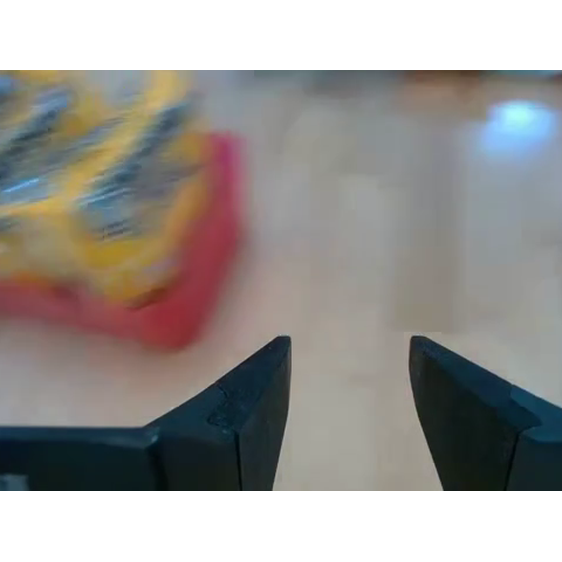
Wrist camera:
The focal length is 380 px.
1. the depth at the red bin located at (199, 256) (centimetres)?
21.0
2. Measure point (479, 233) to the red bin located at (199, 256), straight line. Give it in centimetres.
19.7
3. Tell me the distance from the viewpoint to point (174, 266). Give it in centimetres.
19.8
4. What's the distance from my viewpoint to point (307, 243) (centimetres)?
27.1
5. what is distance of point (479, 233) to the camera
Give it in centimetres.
26.5
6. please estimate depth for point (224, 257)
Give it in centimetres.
25.1
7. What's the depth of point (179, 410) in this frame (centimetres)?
6.5
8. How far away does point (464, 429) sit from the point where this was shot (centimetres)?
7.1
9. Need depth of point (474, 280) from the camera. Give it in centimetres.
24.5
